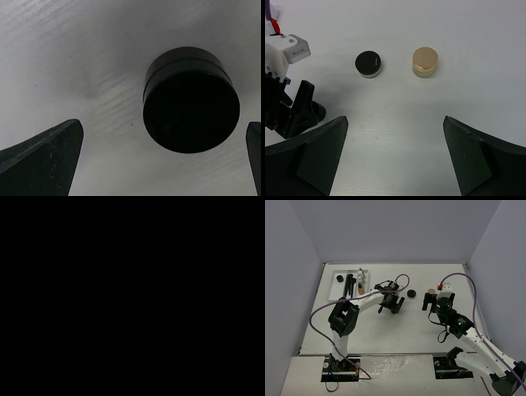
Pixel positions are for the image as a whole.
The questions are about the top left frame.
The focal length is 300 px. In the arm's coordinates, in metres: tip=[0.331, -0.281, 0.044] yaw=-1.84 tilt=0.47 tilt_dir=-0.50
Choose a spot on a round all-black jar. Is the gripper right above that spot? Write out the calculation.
Round all-black jar: pixel (192, 99)
Going straight down, the gripper lands at: (164, 127)
Gap right in the picture ≈ 0.012 m
Gap up in the picture ≈ 0.019 m
Picture right, in the arm's axes = (cos(yaw), sin(yaw)) = (cos(-1.84), sin(-1.84)) = (-0.266, -0.964)
Picture up, in the arm's axes = (-sin(yaw), cos(yaw)) = (0.964, -0.266)
Move = gap right × picture right + gap up × picture up = 0.012 × (-0.266, -0.964) + 0.019 × (0.964, -0.266) = (0.015, -0.017) m
Target = tip + move = (0.331, -0.281) + (0.015, -0.017) = (0.346, -0.298) m
Length of the move = √(0.015² + (-0.017)²) = 0.023 m
Lined up (within 0.02 m)? 0.023 ≥ 0.02, so no
